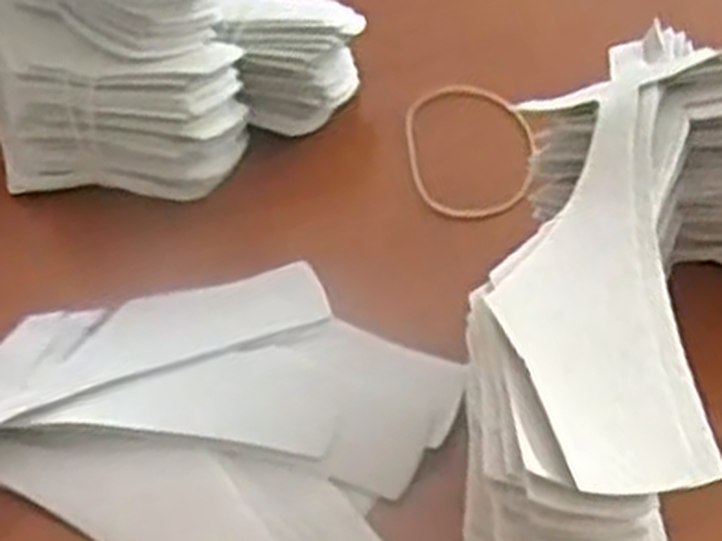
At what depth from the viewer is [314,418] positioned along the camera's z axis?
0.497 metres

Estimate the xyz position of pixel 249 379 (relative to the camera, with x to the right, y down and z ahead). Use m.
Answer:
(-0.046, 0.046, 0.509)

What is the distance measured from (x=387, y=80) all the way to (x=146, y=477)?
261 mm

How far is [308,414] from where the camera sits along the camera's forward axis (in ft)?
1.634

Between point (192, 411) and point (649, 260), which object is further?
point (192, 411)

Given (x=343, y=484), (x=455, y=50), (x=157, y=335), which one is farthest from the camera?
(x=455, y=50)

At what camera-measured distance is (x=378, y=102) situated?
63.8 centimetres

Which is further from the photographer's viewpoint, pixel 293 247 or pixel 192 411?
pixel 293 247

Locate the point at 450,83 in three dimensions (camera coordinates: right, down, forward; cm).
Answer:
(4.7, -9.8, 63.7)

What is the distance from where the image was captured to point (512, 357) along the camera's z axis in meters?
0.395

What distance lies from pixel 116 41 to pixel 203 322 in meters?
0.132

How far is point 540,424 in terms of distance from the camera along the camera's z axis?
1.242ft

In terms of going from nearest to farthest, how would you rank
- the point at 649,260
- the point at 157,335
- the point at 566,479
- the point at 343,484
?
the point at 566,479 → the point at 649,260 → the point at 343,484 → the point at 157,335

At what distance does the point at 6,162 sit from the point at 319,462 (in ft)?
0.805

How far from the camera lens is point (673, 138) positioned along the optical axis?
0.456m

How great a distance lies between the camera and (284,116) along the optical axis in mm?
598

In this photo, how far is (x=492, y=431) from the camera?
15.36 inches

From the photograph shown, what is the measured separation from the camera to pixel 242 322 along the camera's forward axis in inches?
20.89

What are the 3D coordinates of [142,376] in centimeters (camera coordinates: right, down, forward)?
(-9.0, 4.4, 51.1)

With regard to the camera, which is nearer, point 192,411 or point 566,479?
point 566,479

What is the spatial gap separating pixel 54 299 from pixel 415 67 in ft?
0.737

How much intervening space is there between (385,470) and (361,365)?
47mm

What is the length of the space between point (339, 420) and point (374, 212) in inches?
5.20
